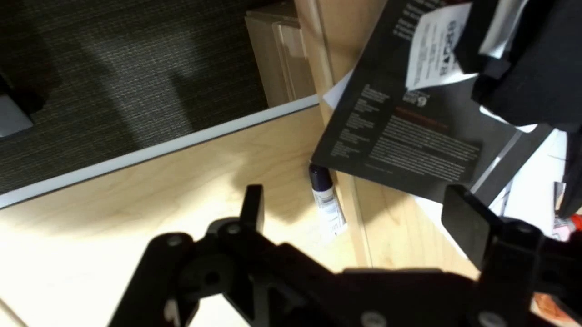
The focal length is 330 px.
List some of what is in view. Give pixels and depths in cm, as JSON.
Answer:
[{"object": "black flat box", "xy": [404, 136], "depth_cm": 19.3}, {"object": "pullout table", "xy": [190, 181], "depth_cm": 25.6}]

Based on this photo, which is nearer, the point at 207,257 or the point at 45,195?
the point at 207,257

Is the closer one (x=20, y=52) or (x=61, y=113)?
(x=20, y=52)

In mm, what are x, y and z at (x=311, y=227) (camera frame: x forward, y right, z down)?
(312, 18, 59)

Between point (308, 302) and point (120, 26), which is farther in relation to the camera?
point (120, 26)

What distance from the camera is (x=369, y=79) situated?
0.573 feet

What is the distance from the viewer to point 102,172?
23.4cm

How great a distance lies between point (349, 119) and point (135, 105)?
0.844m

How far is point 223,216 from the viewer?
279 mm

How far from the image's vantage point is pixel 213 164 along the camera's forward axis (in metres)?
0.256

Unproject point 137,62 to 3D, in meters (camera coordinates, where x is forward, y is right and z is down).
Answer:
(0.848, -0.394, -0.259)

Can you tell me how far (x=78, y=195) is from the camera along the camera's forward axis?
0.770ft

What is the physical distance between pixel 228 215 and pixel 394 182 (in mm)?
139

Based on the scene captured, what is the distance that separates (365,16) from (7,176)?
105.2 centimetres

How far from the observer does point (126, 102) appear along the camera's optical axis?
879 millimetres

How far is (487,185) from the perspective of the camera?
0.728ft

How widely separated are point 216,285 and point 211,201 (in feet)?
0.521

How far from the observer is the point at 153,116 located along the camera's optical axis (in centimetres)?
91.4
